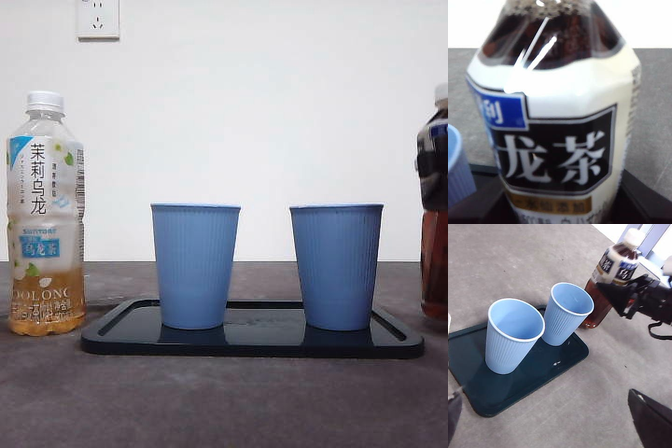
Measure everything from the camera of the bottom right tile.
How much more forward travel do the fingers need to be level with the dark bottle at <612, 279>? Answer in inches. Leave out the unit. 13.0
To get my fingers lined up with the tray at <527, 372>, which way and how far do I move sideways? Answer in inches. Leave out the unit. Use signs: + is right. -1.3
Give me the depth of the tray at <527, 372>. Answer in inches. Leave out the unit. 15.5
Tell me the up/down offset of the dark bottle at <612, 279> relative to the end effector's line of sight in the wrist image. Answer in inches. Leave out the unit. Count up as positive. +1.4
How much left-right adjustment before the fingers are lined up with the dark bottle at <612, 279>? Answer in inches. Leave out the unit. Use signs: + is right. +4.9
